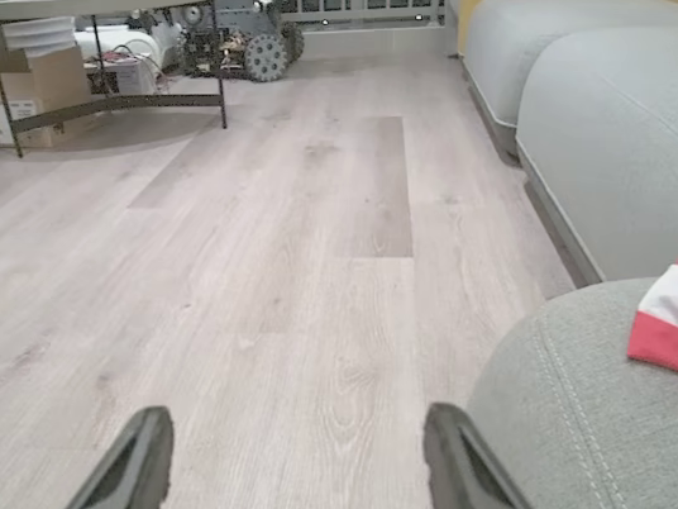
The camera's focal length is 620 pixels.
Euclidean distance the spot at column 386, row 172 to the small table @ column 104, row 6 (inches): 42.8
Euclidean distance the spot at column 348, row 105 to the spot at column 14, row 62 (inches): 48.3
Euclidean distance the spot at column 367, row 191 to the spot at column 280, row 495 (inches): 42.2
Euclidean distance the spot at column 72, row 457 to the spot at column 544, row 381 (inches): 25.7
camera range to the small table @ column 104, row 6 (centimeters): 208.8
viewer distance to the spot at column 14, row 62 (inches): 84.0
